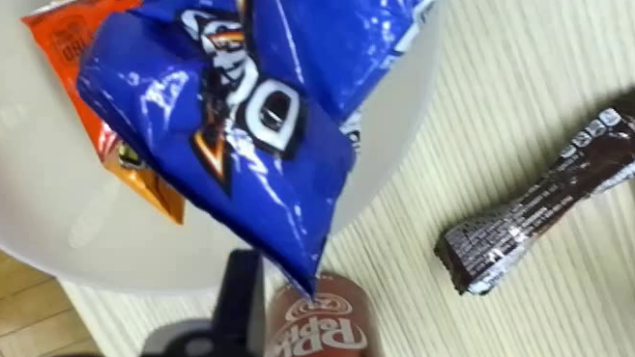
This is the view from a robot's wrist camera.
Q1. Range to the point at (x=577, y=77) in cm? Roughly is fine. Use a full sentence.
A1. Relative to the camera, the point at (x=577, y=77) sits at a depth of 34 cm.

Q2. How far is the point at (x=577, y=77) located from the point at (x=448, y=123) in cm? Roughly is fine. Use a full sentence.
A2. From the point at (x=577, y=77) to the point at (x=448, y=123) it is 6 cm.

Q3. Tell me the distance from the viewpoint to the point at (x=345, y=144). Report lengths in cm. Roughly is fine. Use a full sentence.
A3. Along the camera's viewing axis, the point at (x=345, y=144) is 24 cm out.

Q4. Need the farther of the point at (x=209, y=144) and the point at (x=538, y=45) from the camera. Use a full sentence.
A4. In terms of distance to the camera, between the point at (x=209, y=144) and the point at (x=538, y=45) the larger belongs to the point at (x=538, y=45).

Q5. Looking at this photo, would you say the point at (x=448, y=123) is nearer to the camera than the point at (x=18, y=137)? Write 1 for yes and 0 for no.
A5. 0

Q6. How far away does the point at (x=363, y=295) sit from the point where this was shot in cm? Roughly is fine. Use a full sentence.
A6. The camera sees the point at (x=363, y=295) at a depth of 35 cm.

